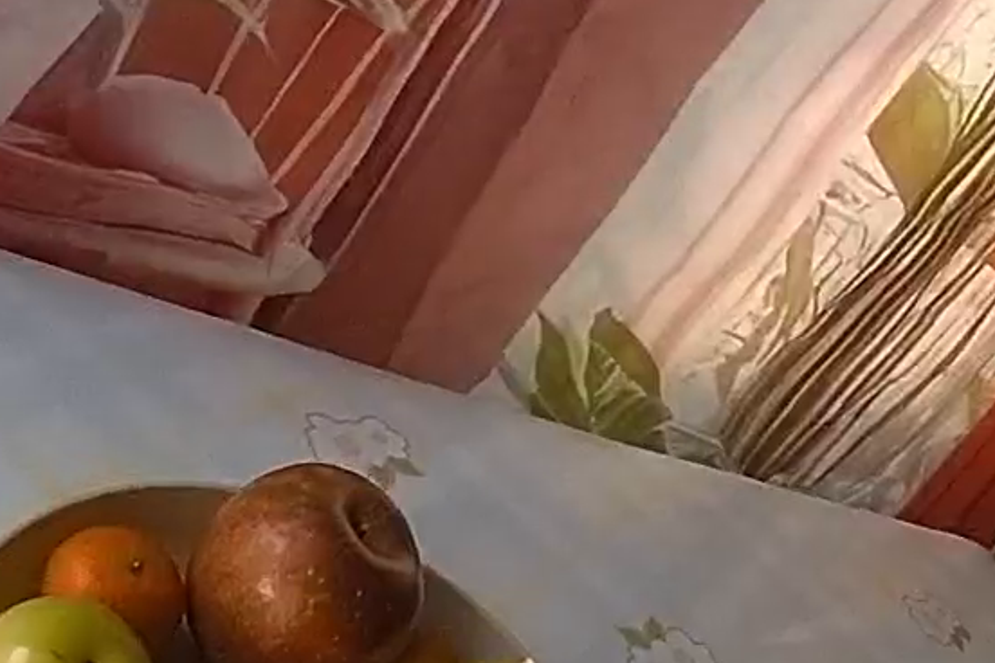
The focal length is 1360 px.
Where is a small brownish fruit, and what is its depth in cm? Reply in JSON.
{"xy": [301, 572], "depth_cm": 33.7}
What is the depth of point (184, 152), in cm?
55.4
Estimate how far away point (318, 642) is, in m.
0.339
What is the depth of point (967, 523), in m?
0.808
